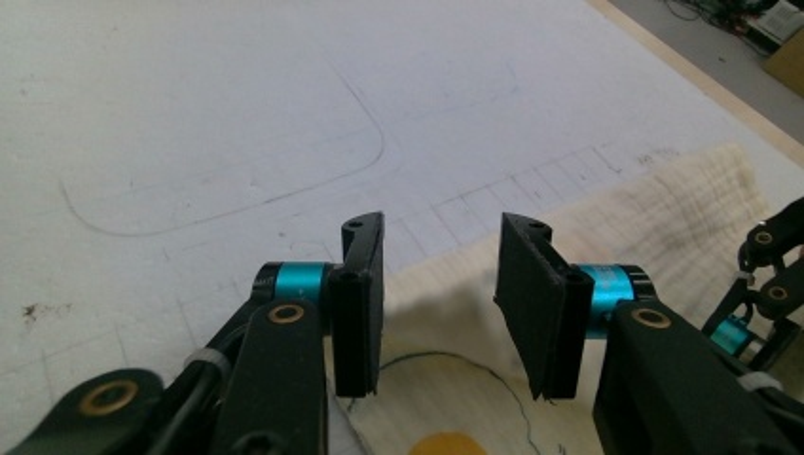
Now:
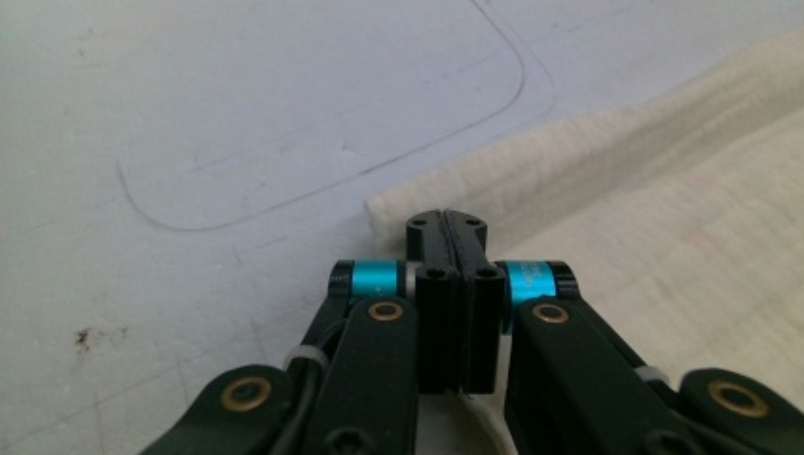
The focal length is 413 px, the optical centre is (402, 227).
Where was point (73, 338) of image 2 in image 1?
[20, 311]
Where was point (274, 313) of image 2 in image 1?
[195, 294]
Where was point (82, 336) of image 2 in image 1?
[29, 310]
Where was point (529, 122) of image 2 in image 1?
[385, 176]
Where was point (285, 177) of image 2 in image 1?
[206, 201]
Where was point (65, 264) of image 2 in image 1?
[11, 257]
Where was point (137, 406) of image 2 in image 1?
[80, 359]
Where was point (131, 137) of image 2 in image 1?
[74, 163]
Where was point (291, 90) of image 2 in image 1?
[212, 139]
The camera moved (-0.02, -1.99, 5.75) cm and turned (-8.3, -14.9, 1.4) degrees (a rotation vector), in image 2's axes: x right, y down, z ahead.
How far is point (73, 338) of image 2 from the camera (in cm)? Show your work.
Same point in image 1: (20, 311)
Lens distortion: small
Corrected for the turn = (20, 311) rotated by (8.3, 14.9, -1.4) degrees = (189, 247)
Shift in x = 189 - 73 = 116 px
Pixels from centre = 189 - 402 = -213 px
Depth = (focal length * move right - pixels from centre * move ahead) / shift = (413 * (-0.02) - (-213) * 5.75) / 116 = (-8.26 - (-1224.75)) / 116 = 1216.49 / 116 = 10.5 cm
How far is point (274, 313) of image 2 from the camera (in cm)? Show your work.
Same point in image 1: (195, 294)
Lens distortion: small
Corrected for the turn = (195, 294) rotated by (8.3, 14.9, -1.4) degrees = (319, 233)
Shift in y = 233 - 313 = -80 px
Pixels from centre = 233 - 227 = 6 px
Depth = (focal length * move down - pixels from centre * move ahead) / shift = (413 * (-1.99) - 6 * 5.75) / (-80) = (-821.87 - 34.5) / (-80) = -856.37 / (-80) = 10.7 cm
